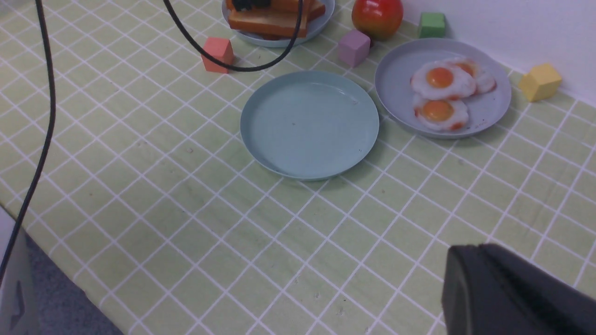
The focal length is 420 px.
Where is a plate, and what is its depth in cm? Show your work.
Pixel: (309, 117)
Endpoints: (240, 125), (379, 125)
Apparent span = 379 - 240 = 139 px
True span ≈ 18.6 cm
Distance from the camera = focal length × true span / apparent span = 420 × 18.6 / 139 = 56.2 cm
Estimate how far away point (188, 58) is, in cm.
66.3
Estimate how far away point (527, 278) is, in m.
0.085
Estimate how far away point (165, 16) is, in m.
0.721
